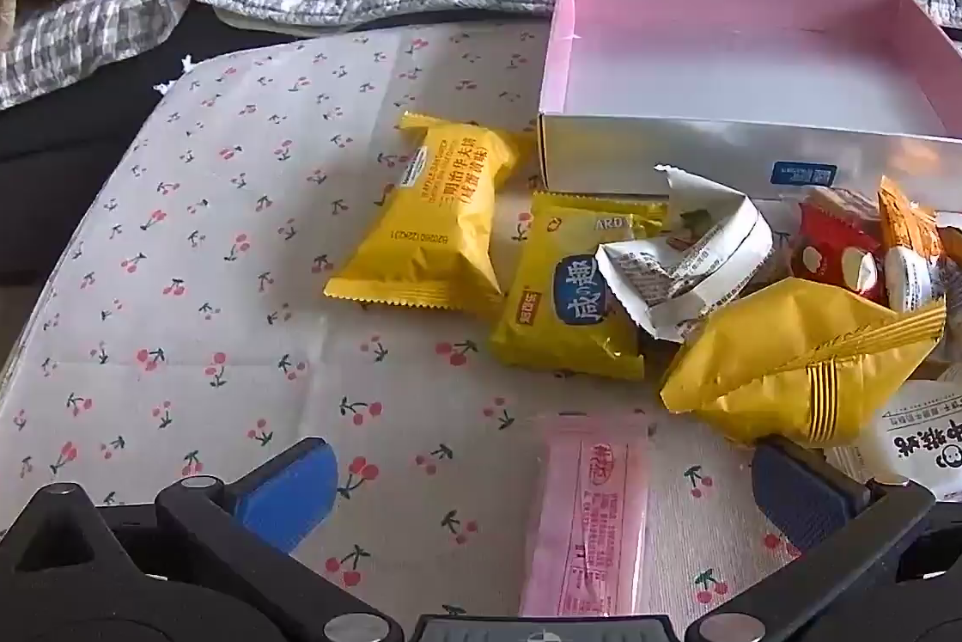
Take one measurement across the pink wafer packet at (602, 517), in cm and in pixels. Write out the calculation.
Real span ≈ 3.4 cm
Endpoints: (535, 511), (645, 521)
Span in pixels = √((645 - 535)² + (521 - 511)²) = 110 px
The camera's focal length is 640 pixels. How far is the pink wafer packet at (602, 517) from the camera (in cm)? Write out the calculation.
Distance from the camera = focal length × real span / span in pixels = 640 × 3.4 / 110 = 19.8 cm
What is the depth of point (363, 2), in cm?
44.7
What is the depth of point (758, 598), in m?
0.07
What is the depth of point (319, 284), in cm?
29.1
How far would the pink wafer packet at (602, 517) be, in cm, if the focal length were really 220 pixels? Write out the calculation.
Distance from the camera = focal length × real span / span in pixels = 220 × 3.4 / 110 = 6.8 cm
